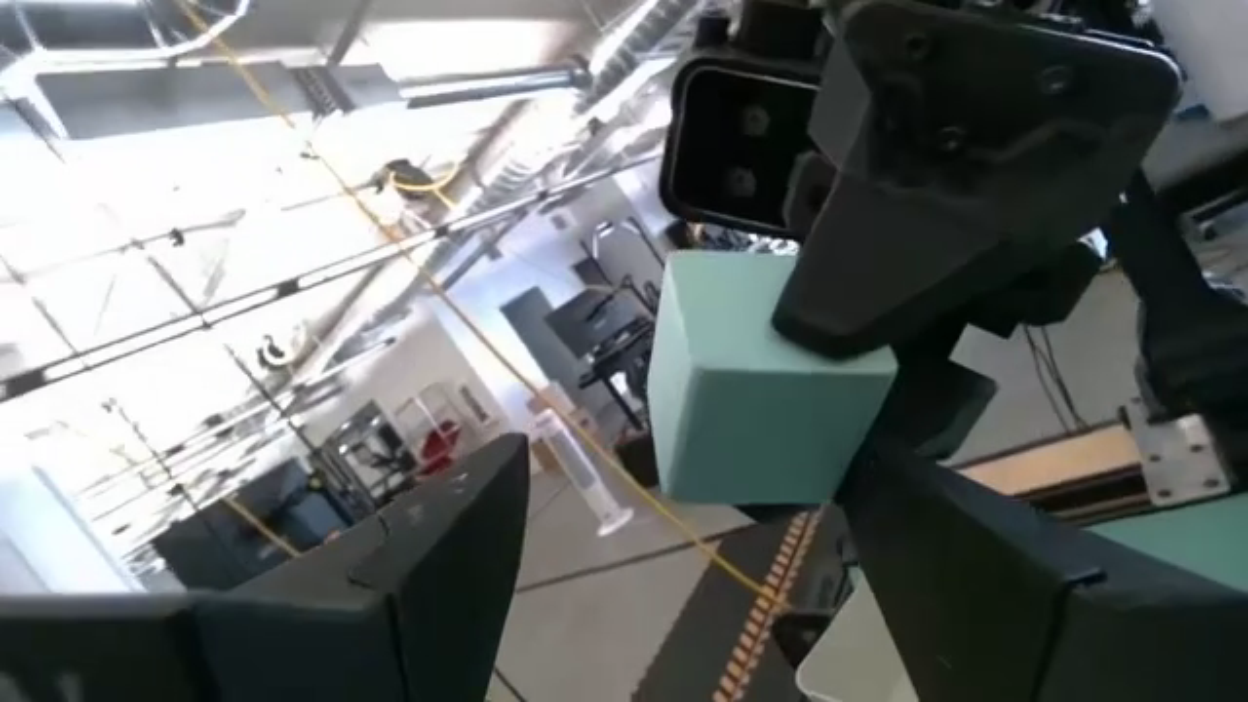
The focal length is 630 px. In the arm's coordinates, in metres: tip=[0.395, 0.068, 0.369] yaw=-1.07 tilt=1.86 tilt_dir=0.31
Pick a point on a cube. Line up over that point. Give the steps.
Cube: pixel (751, 408)
Where the gripper would land: (687, 467)
Error right in the picture: about 0.013 m
Error up in the picture: about -0.017 m (as if seen from straight overhead; perspective puts the point's pixel above the landing spot)
Picture right, in the arm's axes = (cos(yaw), sin(yaw)) = (cos(-1.07), sin(-1.07)) = (0.480, -0.877)
Picture up, in the arm's axes = (-sin(yaw), cos(yaw)) = (0.877, 0.480)
Move = error right * picture right + error up * picture up = 0.013 * (0.480, -0.877) + (-0.017) * (0.877, 0.480) = (-0.009, -0.020) m
New position = tip + move = (0.395, 0.068) + (-0.009, -0.020) = (0.386, 0.048) m
Distance to move = sqrt((-0.009)^2 + (-0.020)^2) = 0.022 m
Lined up to begin with (within 0.02 m)? 0.022 >= 0.02, so no
